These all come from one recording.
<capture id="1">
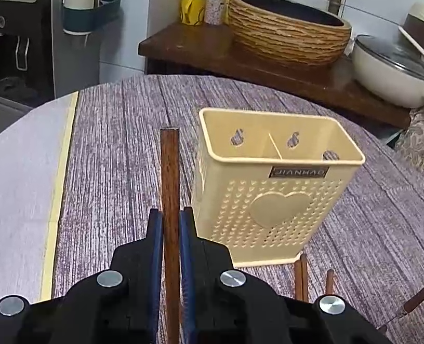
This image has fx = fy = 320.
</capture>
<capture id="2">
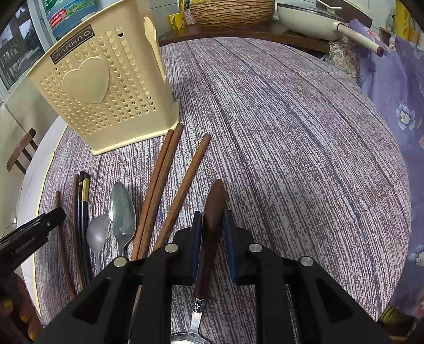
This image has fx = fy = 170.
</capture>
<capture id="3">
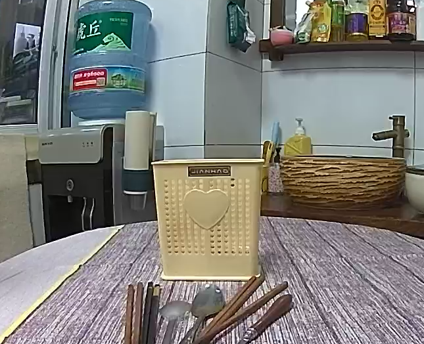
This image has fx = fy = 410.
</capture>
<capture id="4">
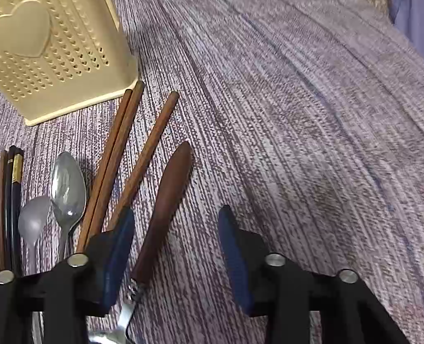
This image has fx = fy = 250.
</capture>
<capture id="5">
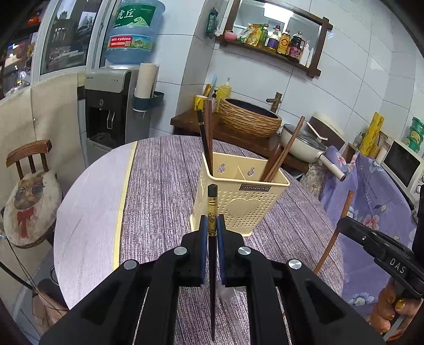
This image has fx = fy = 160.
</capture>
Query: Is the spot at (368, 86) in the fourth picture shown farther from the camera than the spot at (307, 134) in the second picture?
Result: Yes.
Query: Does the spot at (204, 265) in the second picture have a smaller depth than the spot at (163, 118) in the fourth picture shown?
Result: Yes.
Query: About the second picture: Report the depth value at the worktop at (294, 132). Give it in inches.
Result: 6.4 inches.
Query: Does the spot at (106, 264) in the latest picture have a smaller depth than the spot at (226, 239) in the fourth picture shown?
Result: No.
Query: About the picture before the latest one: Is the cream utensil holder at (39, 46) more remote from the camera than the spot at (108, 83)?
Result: No.
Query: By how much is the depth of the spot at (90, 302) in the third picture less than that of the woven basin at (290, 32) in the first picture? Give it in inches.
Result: 11.2 inches.
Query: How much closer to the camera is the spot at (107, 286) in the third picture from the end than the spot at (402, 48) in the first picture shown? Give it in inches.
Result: 12.0 inches.
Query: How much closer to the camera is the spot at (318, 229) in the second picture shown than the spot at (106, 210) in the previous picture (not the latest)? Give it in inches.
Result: 1.9 inches.
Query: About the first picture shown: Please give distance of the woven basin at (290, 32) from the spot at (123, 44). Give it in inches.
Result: 19.8 inches.
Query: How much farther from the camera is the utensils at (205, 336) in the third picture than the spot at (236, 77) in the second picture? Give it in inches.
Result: 4.0 inches.
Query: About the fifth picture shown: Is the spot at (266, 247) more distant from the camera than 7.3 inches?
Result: Yes.
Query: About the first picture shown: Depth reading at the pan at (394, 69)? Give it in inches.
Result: 26.8 inches.
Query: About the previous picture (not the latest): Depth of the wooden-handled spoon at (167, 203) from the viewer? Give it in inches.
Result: 6.0 inches.
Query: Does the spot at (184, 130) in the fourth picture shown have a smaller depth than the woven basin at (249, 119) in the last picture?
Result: Yes.
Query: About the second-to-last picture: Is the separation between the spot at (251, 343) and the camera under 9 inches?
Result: Yes.
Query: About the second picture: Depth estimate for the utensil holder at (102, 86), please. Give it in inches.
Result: 4.7 inches.
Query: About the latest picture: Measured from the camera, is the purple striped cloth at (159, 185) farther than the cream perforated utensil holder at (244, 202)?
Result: Yes.
